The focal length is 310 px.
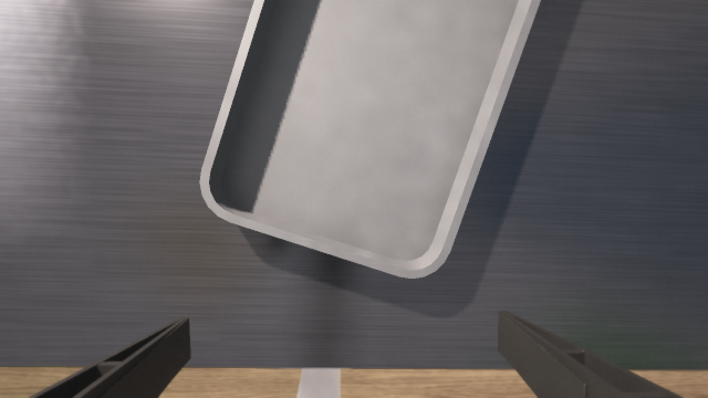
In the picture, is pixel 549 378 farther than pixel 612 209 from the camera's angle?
No

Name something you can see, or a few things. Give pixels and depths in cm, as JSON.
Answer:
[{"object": "tray", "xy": [363, 123], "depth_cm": 17.0}]

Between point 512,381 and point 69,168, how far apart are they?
1.334 m

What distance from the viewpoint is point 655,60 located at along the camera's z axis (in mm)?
179

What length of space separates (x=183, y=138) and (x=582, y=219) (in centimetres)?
23.6

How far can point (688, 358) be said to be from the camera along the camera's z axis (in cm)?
19.3

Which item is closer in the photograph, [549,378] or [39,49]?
[549,378]

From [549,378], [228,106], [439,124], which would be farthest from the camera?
[439,124]

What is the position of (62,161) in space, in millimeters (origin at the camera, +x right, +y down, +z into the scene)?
(-159, -20, 167)

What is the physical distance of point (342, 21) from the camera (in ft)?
0.545

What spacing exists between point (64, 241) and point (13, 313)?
50mm

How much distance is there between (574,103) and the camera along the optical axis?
178 mm

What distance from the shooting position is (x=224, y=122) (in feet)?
0.493

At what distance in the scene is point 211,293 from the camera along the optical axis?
176 millimetres

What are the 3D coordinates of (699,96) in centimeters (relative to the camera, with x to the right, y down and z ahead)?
(20.5, -6.1, 18.2)

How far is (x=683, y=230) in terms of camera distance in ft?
0.613

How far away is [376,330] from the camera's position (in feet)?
0.597
